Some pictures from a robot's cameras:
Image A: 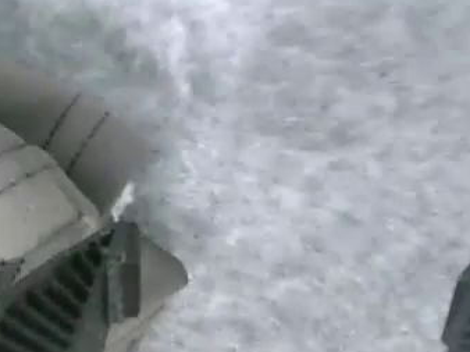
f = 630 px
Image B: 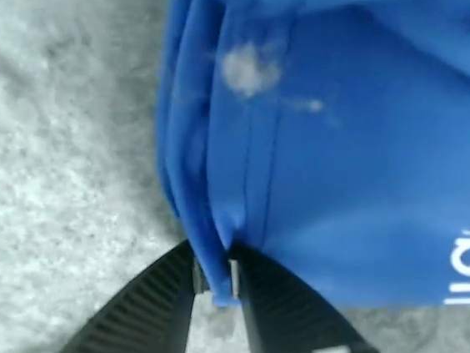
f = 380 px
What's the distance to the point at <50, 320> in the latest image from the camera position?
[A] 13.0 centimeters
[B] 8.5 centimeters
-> [A] 13.0 centimeters
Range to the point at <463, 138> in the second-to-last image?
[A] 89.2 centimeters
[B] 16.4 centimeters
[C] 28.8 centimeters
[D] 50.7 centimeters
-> [B] 16.4 centimeters
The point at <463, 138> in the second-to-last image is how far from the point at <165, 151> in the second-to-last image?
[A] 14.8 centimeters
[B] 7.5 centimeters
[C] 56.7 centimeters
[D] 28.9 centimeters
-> [B] 7.5 centimeters
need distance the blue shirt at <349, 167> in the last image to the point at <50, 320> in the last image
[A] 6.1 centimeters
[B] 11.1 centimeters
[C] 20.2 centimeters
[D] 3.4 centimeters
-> [B] 11.1 centimeters
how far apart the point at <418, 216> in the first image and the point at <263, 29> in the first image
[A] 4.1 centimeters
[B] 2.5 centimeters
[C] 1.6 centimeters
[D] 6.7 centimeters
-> [D] 6.7 centimeters
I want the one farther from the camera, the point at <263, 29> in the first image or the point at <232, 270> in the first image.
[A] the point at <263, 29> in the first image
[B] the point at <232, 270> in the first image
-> [B] the point at <232, 270> in the first image
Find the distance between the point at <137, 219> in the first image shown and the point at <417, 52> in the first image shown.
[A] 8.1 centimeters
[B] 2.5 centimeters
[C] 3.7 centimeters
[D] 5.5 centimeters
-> [A] 8.1 centimeters
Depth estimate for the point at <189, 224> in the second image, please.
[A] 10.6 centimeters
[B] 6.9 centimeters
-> [A] 10.6 centimeters
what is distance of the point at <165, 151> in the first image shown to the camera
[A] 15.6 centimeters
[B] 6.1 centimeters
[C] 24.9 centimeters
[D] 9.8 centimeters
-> [A] 15.6 centimeters
